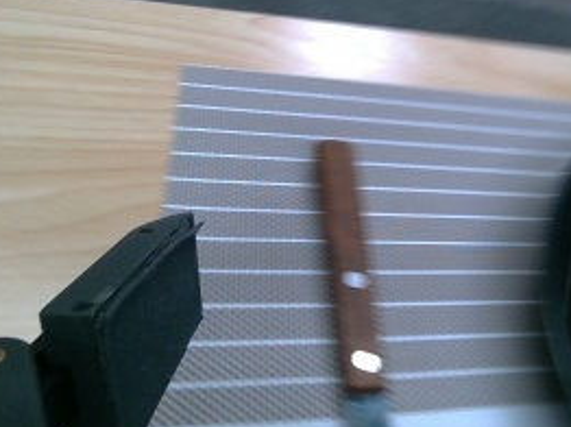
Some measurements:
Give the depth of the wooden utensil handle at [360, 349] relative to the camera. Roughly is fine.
16 centimeters.
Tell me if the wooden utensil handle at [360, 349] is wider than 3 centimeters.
Nope.
